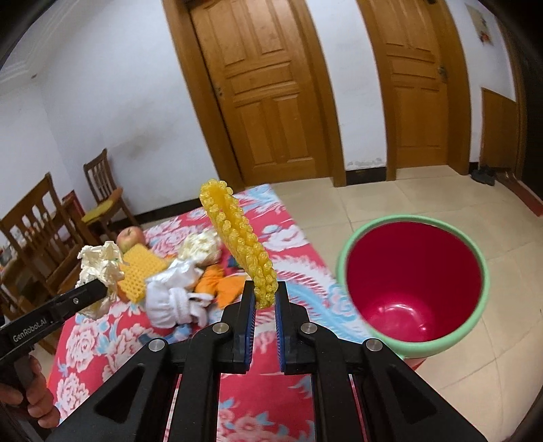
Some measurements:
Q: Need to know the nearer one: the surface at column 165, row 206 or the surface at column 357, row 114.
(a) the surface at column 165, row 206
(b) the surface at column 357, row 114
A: b
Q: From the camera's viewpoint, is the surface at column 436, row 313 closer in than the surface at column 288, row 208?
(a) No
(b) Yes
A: b
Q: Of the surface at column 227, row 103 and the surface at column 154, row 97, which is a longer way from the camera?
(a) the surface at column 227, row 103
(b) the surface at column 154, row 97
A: a
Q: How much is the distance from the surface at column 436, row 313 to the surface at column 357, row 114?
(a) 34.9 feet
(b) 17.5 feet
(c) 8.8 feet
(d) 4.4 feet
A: d
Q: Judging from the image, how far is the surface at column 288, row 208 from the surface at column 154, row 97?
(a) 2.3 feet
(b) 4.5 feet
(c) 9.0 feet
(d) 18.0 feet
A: b
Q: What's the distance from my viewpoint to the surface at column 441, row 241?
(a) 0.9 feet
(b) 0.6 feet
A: a
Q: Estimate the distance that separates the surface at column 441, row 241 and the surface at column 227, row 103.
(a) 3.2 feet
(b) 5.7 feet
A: b
